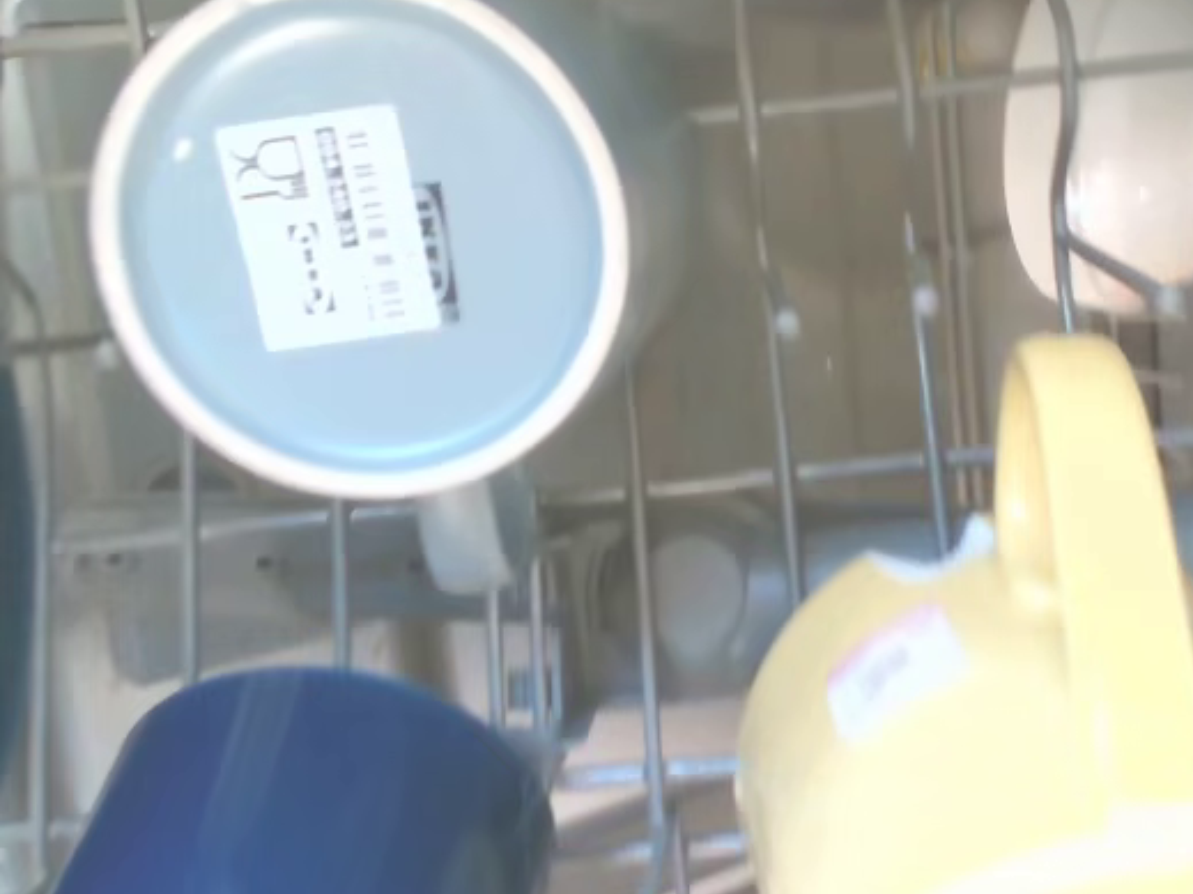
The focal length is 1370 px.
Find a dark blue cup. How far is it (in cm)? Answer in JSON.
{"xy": [288, 796], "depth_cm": 22.9}
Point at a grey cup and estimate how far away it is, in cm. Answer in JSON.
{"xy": [371, 233], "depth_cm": 19.9}
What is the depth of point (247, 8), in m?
0.191
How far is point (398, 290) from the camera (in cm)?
20.1
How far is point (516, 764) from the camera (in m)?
0.259
